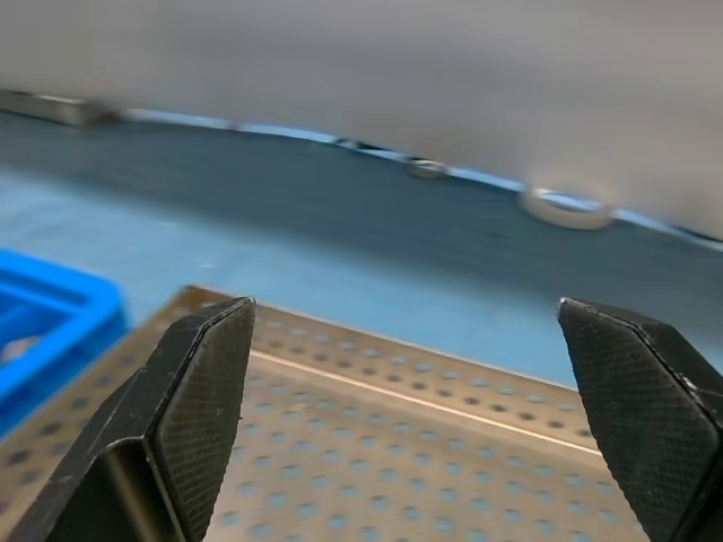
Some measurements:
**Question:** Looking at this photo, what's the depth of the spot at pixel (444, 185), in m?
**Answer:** approximately 0.504 m

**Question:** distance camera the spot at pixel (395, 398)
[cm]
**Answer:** approximately 25.0 cm

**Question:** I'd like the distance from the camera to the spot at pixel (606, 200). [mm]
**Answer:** approximately 458 mm

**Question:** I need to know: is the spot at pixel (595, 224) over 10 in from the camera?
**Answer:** yes

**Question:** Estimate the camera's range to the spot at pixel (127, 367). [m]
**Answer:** approximately 0.208 m

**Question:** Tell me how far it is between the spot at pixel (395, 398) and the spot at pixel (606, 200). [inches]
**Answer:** approximately 13.8 in

